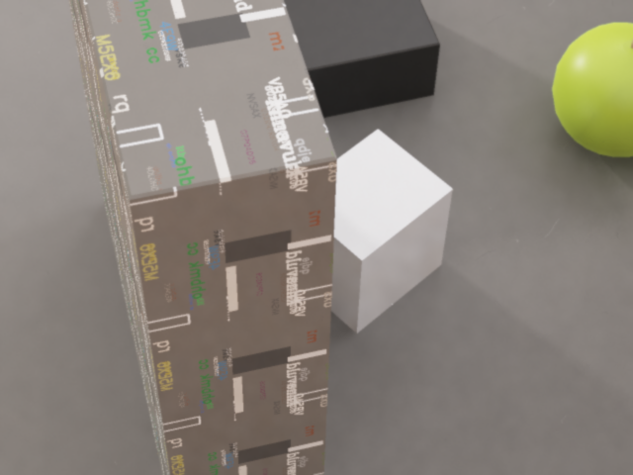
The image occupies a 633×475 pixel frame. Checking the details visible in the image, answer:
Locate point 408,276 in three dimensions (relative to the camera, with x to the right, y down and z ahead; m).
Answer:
(0.044, 0.019, 0.690)

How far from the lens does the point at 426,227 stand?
0.668 metres

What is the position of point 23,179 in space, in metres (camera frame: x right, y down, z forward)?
(-0.150, -0.030, 0.738)

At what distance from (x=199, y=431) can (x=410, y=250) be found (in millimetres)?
204

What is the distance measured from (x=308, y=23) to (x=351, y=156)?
10.8cm

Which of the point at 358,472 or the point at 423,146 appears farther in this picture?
the point at 423,146

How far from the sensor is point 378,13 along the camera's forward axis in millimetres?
753

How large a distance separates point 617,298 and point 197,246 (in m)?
0.345

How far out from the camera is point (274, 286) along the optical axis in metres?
0.435

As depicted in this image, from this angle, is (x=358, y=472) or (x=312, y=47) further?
(x=312, y=47)

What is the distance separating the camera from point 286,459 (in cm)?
53.0

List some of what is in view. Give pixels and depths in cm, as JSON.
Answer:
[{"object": "block", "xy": [384, 229], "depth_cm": 64.8}]

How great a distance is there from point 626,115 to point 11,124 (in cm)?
31.6

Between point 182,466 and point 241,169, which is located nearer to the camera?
point 241,169

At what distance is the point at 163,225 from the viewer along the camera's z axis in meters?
0.396

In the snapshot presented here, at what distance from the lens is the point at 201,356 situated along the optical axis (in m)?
0.457

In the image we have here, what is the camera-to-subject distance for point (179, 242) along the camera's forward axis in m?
0.405

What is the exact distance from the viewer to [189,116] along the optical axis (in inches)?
15.74
